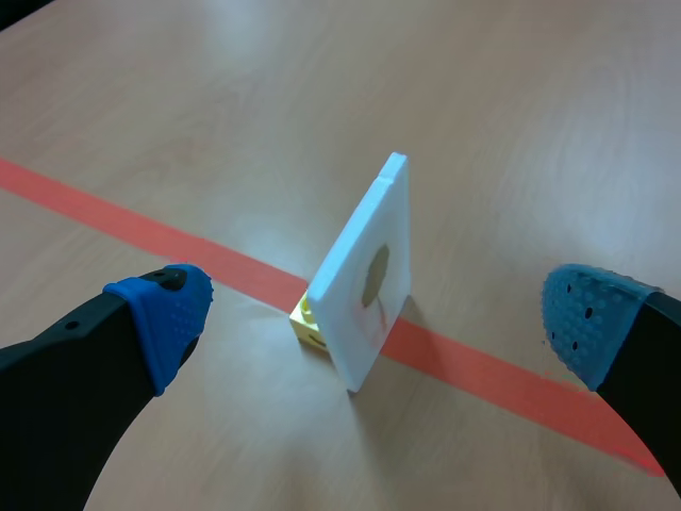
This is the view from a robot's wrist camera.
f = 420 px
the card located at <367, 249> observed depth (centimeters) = 12.6
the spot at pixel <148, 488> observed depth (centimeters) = 15.9
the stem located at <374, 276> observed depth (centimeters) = 13.9
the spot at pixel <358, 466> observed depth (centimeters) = 15.7
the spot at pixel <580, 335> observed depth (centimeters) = 9.2
